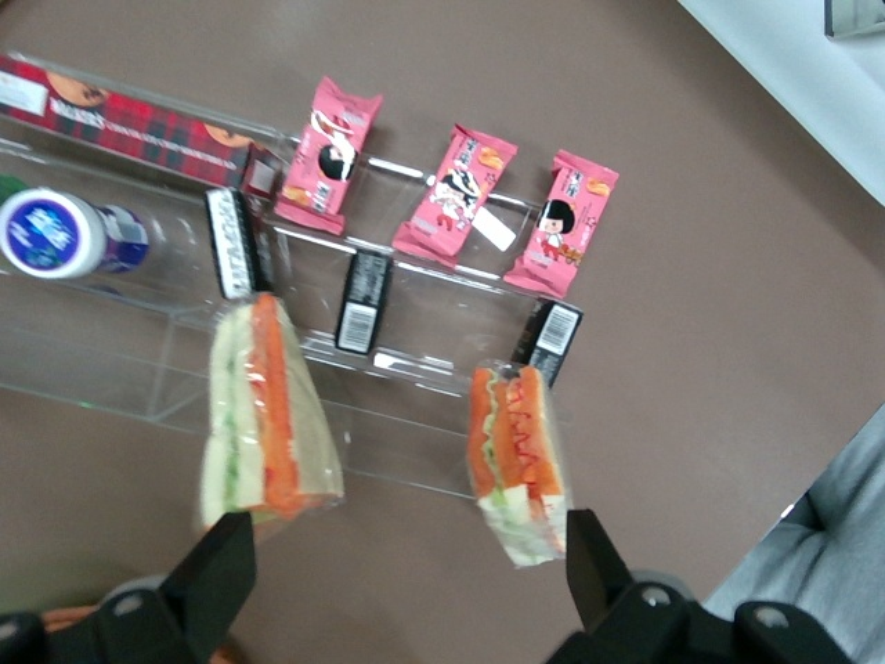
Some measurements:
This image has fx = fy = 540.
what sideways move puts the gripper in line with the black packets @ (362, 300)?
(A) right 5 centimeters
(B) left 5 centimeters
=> (B)
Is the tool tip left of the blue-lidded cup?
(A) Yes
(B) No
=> (B)
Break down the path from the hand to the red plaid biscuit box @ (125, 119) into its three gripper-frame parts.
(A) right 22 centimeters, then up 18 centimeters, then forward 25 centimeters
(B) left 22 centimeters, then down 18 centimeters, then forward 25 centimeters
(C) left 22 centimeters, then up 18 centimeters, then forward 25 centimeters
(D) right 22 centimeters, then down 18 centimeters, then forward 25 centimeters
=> (C)
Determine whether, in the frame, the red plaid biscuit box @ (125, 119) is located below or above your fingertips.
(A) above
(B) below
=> (A)
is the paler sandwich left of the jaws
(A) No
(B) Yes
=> (B)
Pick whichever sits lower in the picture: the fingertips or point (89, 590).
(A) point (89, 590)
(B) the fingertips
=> (A)
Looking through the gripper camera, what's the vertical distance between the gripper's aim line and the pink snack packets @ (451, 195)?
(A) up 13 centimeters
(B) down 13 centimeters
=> (A)
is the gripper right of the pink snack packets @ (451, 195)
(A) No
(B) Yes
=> (A)
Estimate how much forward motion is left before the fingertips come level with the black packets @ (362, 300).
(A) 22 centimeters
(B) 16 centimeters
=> (A)
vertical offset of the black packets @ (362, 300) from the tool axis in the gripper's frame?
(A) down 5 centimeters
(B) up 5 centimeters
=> (B)
